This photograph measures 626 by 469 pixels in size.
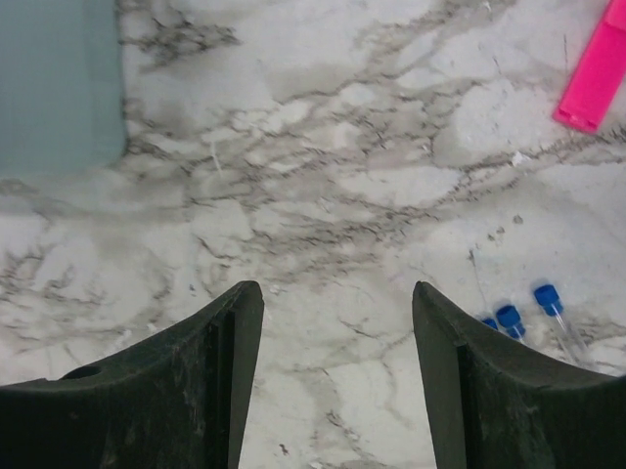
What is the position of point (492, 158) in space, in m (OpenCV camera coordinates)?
(0.109, -0.046, 0.249)

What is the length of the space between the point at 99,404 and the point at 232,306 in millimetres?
61

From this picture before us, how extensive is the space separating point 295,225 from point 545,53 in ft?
0.601

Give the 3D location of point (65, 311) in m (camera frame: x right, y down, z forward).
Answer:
(-0.188, 0.058, 0.338)

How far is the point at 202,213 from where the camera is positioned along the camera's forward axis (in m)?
0.299

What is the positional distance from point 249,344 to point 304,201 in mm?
159

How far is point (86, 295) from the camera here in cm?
33.1

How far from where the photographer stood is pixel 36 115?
24.8cm

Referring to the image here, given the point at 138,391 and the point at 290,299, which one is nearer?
the point at 138,391

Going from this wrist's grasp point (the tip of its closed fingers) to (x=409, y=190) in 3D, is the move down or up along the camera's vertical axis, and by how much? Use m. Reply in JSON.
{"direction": "up", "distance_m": 0.048}

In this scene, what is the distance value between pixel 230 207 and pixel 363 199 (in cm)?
9.1

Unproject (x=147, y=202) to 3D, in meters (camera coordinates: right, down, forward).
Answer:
(-0.115, -0.022, 0.308)

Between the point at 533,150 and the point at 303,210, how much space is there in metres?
0.147

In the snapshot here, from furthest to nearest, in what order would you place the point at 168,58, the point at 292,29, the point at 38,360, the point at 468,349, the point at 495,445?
the point at 38,360, the point at 168,58, the point at 292,29, the point at 468,349, the point at 495,445

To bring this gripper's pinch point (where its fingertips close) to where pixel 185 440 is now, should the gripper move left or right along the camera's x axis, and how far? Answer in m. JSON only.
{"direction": "left", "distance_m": 0.033}

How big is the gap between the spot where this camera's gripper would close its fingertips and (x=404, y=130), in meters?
0.147

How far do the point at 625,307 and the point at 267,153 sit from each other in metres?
0.245

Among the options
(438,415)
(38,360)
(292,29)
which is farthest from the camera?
(38,360)

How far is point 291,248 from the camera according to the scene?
0.287 metres

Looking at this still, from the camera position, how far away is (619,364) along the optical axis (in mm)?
248

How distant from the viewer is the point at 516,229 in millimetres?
251

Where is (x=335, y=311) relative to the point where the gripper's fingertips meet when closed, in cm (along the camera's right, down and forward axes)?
(0.7, 3.2, 13.8)

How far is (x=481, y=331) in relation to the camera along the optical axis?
0.094 meters

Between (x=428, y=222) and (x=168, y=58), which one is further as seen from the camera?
(x=168, y=58)

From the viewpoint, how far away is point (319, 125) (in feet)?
0.889

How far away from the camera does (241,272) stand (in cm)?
29.9
